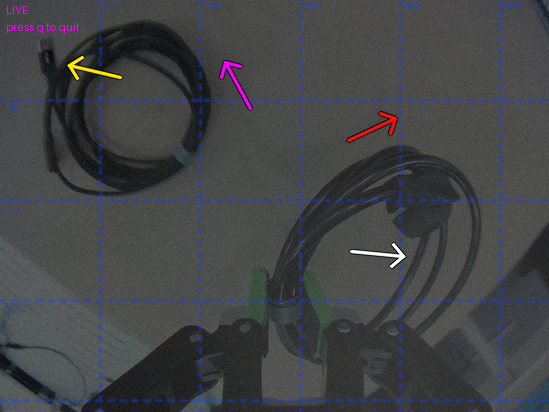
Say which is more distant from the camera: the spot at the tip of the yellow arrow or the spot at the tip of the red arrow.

Seen from the camera, of the spot at the tip of the yellow arrow and the spot at the tip of the red arrow the further one is the spot at the tip of the red arrow.

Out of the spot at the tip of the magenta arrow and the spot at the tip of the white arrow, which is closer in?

Comparing how far the spot at the tip of the magenta arrow and the spot at the tip of the white arrow are from the camera, the nearer is the spot at the tip of the magenta arrow.

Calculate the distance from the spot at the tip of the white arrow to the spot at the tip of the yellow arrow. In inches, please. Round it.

The spot at the tip of the white arrow and the spot at the tip of the yellow arrow are 14 in apart.

